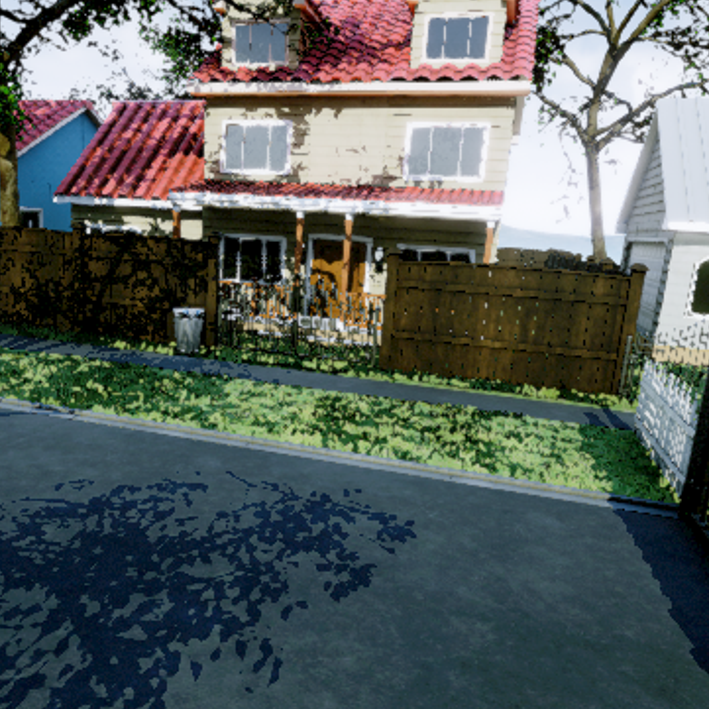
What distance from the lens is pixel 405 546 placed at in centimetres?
618

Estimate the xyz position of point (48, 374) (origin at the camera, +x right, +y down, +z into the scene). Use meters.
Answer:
(-5.58, 0.36, 10.96)

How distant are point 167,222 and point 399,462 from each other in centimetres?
1324

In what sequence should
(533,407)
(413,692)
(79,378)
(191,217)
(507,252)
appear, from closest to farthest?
(413,692) < (79,378) < (533,407) < (191,217) < (507,252)

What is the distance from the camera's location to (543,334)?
12.3m

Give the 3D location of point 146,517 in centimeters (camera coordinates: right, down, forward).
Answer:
(-214, 167, 624)

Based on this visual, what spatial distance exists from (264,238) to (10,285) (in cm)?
657

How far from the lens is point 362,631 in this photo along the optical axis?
15.7 ft

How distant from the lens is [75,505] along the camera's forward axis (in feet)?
20.8

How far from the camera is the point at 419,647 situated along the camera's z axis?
4673mm

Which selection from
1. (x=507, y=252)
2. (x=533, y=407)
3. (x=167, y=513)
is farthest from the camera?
(x=507, y=252)

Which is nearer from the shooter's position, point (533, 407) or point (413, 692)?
point (413, 692)

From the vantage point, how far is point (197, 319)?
1324 cm

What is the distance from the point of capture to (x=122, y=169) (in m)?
19.0

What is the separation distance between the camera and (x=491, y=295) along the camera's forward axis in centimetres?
1241

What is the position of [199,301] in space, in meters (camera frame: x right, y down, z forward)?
(-3.47, -1.17, 13.72)

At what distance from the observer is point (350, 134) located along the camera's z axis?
16.3 meters

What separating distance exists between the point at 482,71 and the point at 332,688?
47.9ft

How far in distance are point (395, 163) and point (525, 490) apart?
10.5 m

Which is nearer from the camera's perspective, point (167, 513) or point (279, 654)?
point (279, 654)

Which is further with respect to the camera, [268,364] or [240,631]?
[268,364]

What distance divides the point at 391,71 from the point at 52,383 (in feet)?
35.7

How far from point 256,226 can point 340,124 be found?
3.46 metres
